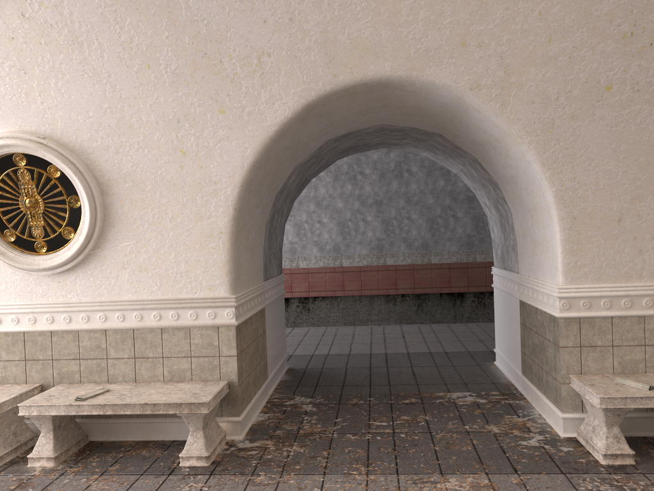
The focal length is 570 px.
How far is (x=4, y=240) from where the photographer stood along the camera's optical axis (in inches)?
193

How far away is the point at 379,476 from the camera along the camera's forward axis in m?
4.00

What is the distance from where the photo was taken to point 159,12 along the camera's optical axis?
12.8 ft

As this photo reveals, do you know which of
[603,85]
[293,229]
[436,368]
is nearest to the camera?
[603,85]

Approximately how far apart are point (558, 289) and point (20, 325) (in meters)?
4.61

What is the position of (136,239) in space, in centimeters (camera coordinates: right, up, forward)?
(-163, 5, 484)

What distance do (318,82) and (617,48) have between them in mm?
2116

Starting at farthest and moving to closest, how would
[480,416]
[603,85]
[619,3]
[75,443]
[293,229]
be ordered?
[293,229] > [480,416] > [75,443] > [603,85] > [619,3]

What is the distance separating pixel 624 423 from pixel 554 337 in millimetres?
848

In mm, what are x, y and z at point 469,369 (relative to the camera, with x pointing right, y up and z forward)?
(1749, -1514, 6941)

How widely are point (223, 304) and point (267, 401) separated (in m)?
1.59

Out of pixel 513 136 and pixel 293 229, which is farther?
pixel 293 229

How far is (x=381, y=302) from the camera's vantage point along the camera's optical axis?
1298 cm

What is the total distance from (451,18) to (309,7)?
0.97 meters

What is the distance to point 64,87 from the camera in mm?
4317

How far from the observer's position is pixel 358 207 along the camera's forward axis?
498 inches

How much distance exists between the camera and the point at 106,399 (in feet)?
14.4

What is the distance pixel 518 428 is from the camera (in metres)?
4.84

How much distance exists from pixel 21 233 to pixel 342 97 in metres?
3.15

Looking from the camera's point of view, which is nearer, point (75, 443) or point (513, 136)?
point (513, 136)

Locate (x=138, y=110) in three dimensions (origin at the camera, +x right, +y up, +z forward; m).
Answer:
(-1.47, 1.05, 4.40)

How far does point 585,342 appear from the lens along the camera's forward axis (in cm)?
459
